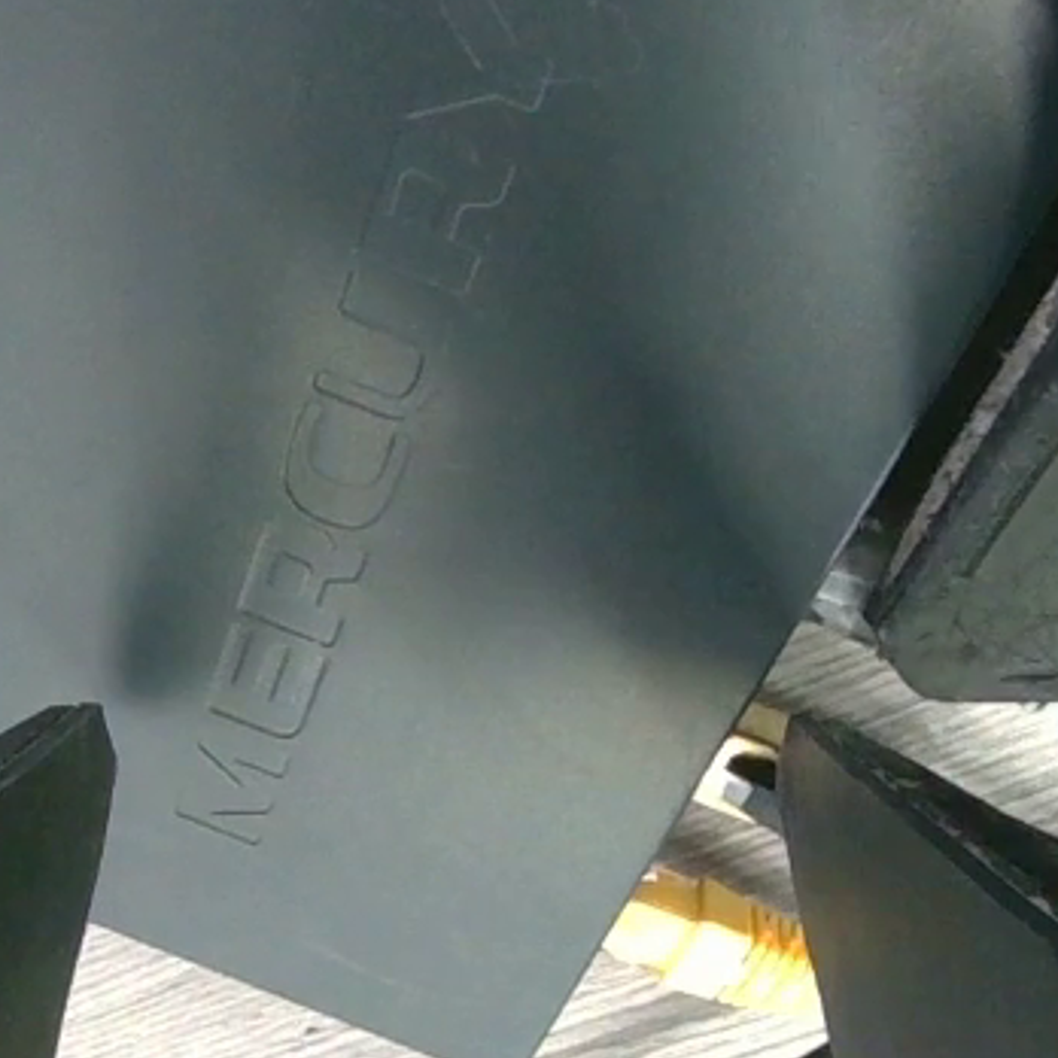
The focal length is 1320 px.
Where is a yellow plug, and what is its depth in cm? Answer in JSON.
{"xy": [694, 934], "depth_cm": 17.2}
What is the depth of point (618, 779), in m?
0.150
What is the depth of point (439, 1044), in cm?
17.7
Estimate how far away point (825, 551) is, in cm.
13.2
